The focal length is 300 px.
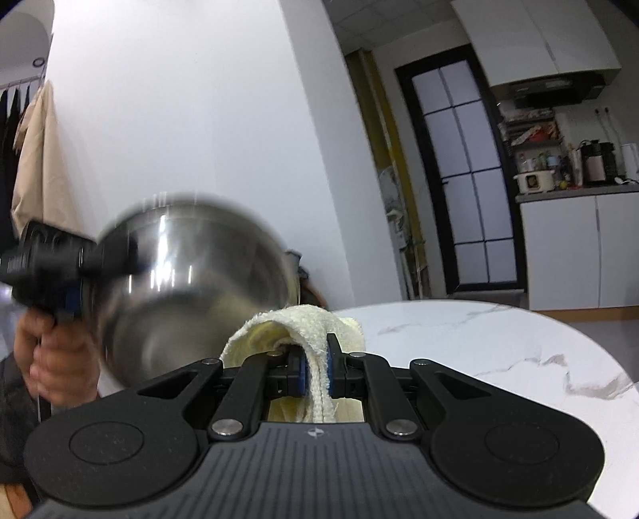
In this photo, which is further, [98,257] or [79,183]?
[79,183]

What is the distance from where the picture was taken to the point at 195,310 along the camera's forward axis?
0.131 m

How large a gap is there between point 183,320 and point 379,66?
287.9 cm

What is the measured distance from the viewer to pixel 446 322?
375mm

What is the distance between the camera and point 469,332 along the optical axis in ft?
1.085

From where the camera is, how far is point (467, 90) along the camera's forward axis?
1.813m

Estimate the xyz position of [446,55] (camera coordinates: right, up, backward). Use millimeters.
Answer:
(1070, 1781, -1789)

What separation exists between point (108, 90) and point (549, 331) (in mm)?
1291

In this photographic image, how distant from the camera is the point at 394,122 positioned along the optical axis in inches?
90.13

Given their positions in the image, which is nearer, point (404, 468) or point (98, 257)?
point (404, 468)

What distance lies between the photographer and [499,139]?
1.783 metres

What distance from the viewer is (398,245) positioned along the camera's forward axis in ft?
7.063

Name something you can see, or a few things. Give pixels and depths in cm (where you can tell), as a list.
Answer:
- dark glass-paned door (463,172)
- pale yellow cloth (304,323)
- kitchen counter (575,193)
- white marble table (499,351): 26.8 cm

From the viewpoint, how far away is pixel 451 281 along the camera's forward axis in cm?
241.1

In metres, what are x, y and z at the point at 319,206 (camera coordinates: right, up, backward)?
(0.006, 0.163, -0.733)

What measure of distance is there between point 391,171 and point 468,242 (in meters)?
0.876

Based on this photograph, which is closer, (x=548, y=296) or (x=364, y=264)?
(x=364, y=264)

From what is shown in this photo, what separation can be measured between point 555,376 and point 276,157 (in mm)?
779
